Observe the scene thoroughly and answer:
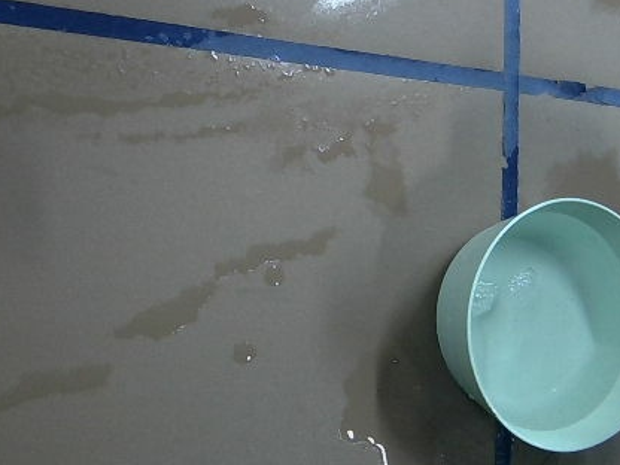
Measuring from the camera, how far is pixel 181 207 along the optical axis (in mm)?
305

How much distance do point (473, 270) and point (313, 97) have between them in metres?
0.110

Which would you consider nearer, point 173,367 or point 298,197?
point 173,367

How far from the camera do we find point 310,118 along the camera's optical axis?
0.330 m

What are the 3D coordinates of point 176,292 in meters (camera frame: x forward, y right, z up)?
(0.304, -0.059, -0.027)

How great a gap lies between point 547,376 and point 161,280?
0.209 meters

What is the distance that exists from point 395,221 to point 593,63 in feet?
0.517

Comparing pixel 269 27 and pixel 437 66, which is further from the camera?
pixel 437 66

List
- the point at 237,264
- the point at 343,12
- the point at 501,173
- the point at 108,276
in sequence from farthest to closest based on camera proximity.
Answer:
the point at 501,173 → the point at 343,12 → the point at 237,264 → the point at 108,276

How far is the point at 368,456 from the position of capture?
33.9 cm

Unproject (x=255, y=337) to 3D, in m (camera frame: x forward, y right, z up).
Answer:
(0.318, -0.025, -0.048)

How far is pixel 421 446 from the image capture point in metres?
0.350

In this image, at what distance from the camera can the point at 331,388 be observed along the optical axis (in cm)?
33.2

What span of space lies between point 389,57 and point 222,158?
0.334ft

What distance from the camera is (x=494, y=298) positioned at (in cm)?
35.9

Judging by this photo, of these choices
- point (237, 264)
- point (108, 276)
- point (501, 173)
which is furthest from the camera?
point (501, 173)

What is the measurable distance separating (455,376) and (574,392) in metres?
0.072

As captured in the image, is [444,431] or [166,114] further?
[444,431]

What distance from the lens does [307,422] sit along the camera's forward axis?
1.072 feet

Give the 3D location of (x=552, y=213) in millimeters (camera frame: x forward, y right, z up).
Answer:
(346, 120, 9)

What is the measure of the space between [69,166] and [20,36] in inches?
2.22

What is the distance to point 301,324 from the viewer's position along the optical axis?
0.327m

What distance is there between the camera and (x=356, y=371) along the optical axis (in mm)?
337
